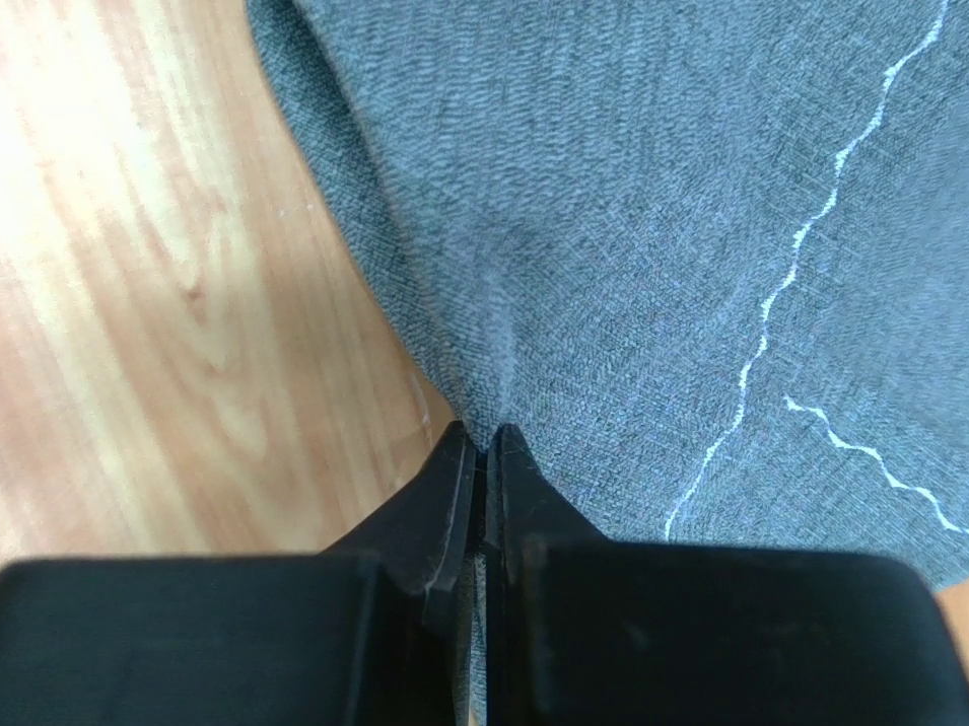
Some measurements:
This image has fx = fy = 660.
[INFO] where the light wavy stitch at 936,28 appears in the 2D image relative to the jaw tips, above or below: Above.
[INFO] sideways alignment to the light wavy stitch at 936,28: Right: 14.1 centimeters.
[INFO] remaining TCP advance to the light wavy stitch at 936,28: 12.4 centimeters.
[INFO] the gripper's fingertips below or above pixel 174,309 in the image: Below.
